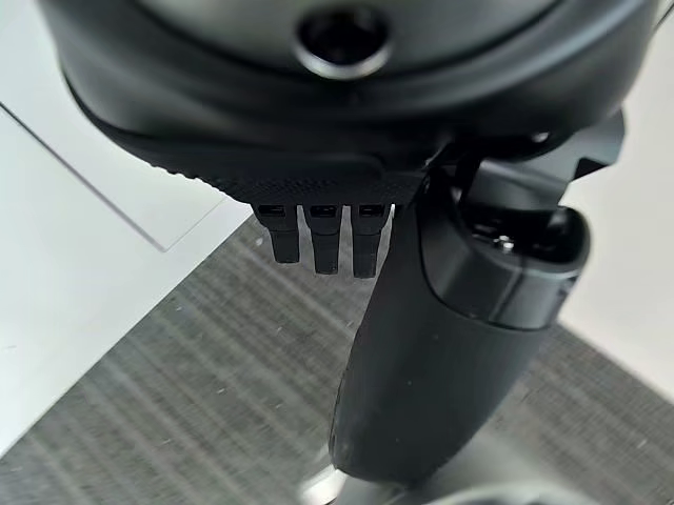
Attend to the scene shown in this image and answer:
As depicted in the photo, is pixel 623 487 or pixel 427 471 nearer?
pixel 427 471

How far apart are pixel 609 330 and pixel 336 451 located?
632 mm

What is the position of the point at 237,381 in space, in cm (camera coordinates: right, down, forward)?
(-18.6, 18.9, 51.9)

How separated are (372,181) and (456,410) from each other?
0.06 meters

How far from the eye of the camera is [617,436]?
0.51 meters

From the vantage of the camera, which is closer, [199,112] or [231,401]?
[199,112]

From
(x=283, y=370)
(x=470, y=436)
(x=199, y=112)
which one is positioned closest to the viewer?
(x=199, y=112)

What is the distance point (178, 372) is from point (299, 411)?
0.686ft

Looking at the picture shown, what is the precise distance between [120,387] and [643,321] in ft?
2.72

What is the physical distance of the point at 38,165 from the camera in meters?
0.31

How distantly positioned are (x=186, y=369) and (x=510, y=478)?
54.4 centimetres

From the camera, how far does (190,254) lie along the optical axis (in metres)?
0.57

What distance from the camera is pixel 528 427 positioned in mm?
507

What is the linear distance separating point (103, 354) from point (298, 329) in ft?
1.06

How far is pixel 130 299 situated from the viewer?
1.681 feet

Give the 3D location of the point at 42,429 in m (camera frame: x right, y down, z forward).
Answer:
(-0.487, 0.259, 0.494)

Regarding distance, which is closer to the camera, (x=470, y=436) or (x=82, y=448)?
(x=470, y=436)

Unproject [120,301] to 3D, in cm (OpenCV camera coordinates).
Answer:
(-36.2, 5.7, 50.1)

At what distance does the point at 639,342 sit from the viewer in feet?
1.72

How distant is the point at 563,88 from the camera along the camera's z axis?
4.8cm

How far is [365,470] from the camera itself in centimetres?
10.6

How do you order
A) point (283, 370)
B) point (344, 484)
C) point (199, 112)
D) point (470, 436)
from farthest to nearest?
point (283, 370) > point (344, 484) > point (470, 436) > point (199, 112)

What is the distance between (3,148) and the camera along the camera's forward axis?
0.28 meters
